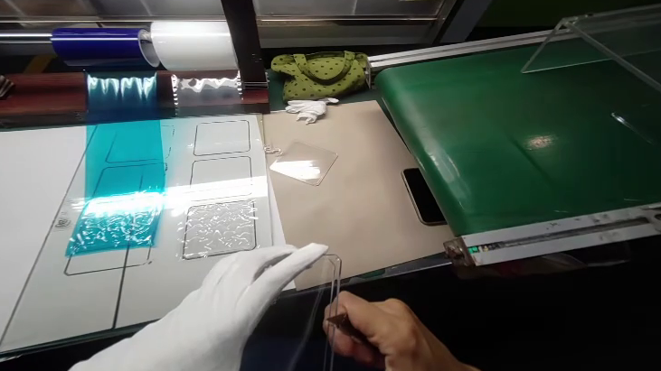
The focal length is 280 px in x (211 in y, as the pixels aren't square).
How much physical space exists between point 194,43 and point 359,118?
0.408m

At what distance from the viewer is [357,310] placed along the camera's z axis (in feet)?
0.648

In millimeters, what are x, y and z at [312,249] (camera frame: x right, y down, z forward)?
(-13, 60, 225)

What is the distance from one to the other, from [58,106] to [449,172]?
30.77 inches

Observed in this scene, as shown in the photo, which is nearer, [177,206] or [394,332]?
[394,332]

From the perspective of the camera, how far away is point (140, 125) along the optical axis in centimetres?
53.0

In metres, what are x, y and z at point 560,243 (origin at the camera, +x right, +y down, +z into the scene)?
(0.257, 0.083, 0.333)

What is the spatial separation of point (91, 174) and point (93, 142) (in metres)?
0.080

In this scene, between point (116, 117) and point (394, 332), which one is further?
point (116, 117)

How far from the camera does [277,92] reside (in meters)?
0.680

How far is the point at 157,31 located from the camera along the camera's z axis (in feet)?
1.416

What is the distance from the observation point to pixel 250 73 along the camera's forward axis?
554 mm

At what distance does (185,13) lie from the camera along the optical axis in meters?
0.503

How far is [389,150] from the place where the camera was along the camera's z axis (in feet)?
2.102

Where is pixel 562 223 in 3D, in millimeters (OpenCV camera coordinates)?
(273, 57, 344)

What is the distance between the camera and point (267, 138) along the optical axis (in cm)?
62.3

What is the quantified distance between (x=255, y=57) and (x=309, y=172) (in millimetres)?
339

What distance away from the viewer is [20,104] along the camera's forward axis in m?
0.568

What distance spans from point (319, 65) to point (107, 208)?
60.8 centimetres

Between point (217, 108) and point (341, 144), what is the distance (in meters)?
0.284
